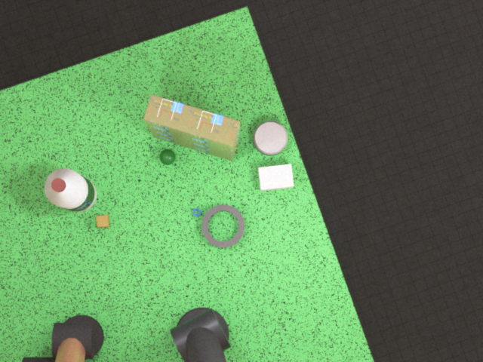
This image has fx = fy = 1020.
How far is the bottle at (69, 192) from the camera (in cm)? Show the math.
True size ≈ 8.1 cm
Opposite edges: (65, 207), (76, 173)
Size in pixels = sqrt((76 - 65)^2 + (207 - 173)^2) = 36 px
Distance from the camera = focal length * true size / size in pixels = 1020 * 8.1 / 36 = 229.5 cm
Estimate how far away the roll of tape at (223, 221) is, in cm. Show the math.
True size ≈ 10.6 cm
Opposite edges: (223, 204), (223, 247)
Size in pixels = 247 - 204 = 43 px
Distance from the camera = focal length * true size / size in pixels = 1020 * 10.6 / 43 = 251.4 cm
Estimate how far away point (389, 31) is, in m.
3.465
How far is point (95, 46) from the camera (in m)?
3.451
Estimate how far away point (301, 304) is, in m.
2.519
